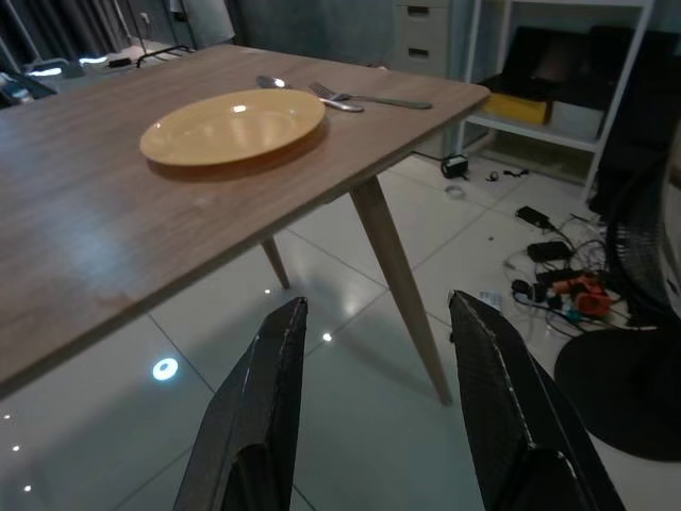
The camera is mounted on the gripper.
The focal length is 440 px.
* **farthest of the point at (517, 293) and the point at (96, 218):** the point at (517, 293)
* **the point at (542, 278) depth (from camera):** 123.3 cm
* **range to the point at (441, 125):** 47.9 cm
